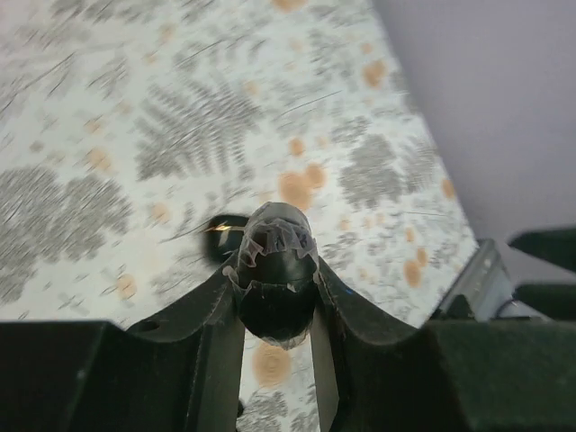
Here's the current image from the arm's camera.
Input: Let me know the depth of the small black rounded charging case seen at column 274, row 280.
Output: 9.4cm.
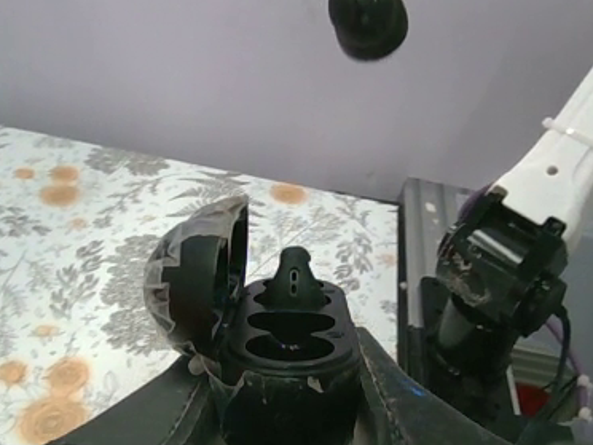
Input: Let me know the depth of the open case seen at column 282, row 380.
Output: 9.3cm.
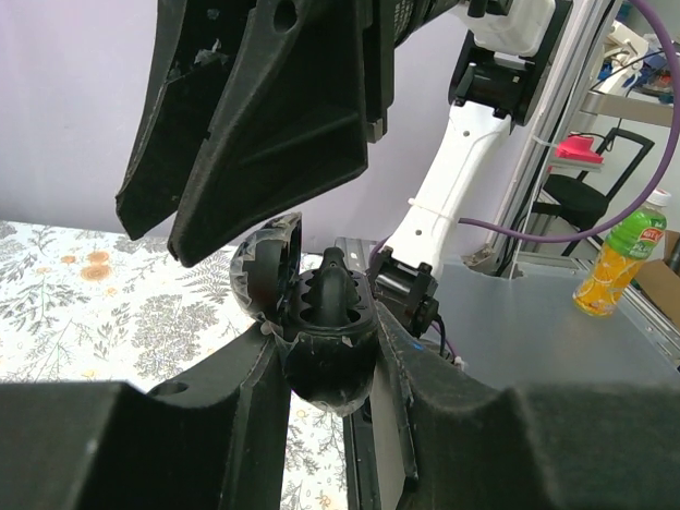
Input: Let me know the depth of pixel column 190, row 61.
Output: 14.9cm.
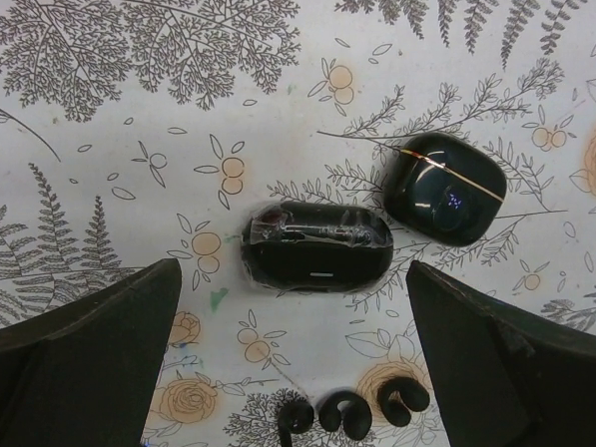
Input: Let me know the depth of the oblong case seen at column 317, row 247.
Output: 15.9cm.
